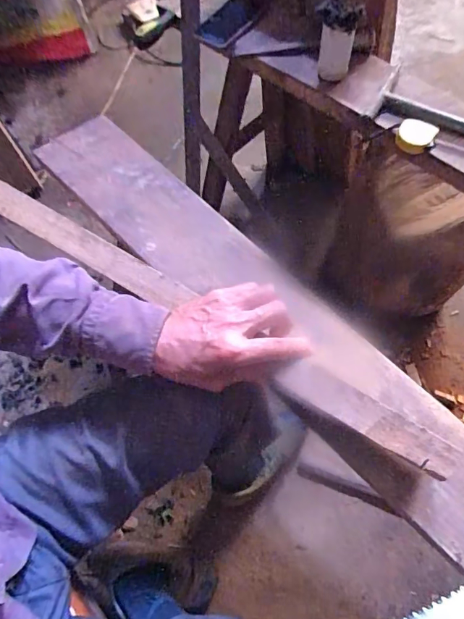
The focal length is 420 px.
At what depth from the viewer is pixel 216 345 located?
1.261 ft

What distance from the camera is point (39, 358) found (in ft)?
3.471

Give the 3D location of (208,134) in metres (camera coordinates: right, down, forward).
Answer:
(-0.047, -0.396, 1.047)

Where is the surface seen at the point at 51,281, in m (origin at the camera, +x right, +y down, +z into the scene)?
(-0.170, -0.022, 0.432)

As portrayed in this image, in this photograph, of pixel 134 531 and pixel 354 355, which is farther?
pixel 134 531

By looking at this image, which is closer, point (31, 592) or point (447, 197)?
point (31, 592)

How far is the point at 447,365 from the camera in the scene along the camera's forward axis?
3.288 ft

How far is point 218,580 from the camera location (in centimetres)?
76.1

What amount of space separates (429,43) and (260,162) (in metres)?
0.935

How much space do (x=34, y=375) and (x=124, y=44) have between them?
1138mm

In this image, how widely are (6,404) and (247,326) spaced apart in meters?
0.849

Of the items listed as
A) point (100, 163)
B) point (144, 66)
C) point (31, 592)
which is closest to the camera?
point (31, 592)

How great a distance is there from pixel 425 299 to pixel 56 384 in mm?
916

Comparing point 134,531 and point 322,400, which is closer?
point 322,400

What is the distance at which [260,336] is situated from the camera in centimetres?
39.9

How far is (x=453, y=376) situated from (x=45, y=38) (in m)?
1.607

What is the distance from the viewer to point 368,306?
1.074 m

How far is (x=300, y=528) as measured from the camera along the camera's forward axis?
0.801 metres

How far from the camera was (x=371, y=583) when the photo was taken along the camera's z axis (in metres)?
0.742

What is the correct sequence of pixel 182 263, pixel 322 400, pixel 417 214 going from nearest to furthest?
pixel 322 400
pixel 182 263
pixel 417 214

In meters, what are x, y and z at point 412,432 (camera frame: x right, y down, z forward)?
(0.162, 0.112, 0.350)

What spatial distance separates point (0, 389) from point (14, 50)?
3.727 feet

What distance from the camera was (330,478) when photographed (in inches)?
33.13
